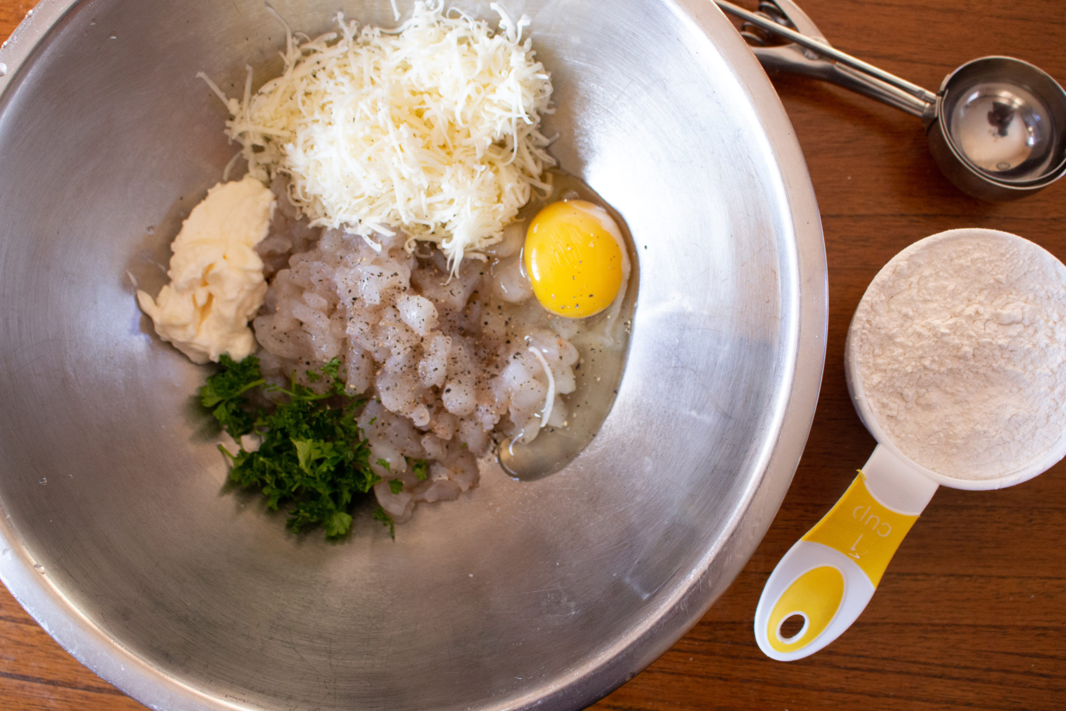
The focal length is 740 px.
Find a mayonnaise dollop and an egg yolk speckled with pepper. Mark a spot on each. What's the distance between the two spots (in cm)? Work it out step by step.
Mayonnaise dollop: at (215, 274), depth ≈ 23.7 cm
Egg yolk speckled with pepper: at (574, 258), depth ≈ 24.9 cm
Difference in the image plane ≈ 11.6 cm
Depth difference = 24.9 − 23.7 = 1.2 cm
Total distance = √(difference in the image plane² + depth difference²) = √(11.6² + 1.2²) = 11.7 cm
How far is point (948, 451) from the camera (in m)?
0.226
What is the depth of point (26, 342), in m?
0.213
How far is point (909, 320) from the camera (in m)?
0.226
